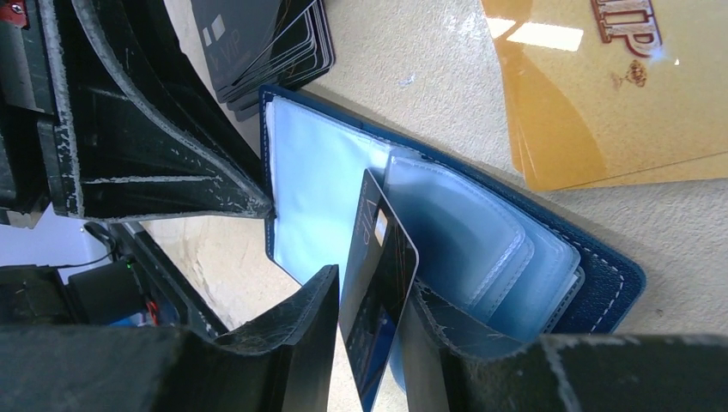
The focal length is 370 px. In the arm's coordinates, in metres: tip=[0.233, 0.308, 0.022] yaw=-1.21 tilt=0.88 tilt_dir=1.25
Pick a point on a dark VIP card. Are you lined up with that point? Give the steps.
Dark VIP card: at (383, 253)
Spot straight below the gripper: (366, 277)
Gap right in the image ≈ 0.014 m
Gap up in the image ≈ 0.016 m
Image right, in the arm's axes = (cos(yaw), sin(yaw)) = (cos(-1.21), sin(-1.21)) = (0.353, -0.936)
Image up, in the arm's axes = (-sin(yaw), cos(yaw)) = (0.936, 0.353)
Move = gap right * image right + gap up * image up = 0.014 * (0.353, -0.936) + 0.016 * (0.936, 0.353) = (0.020, -0.007) m
Goal = tip + move = (0.233, 0.308) + (0.020, -0.007) = (0.253, 0.301) m
Distance to move = sqrt(0.020^2 + (-0.007)^2) = 0.021 m
Lined up (within 0.02 m)? 0.021 >= 0.02, so no
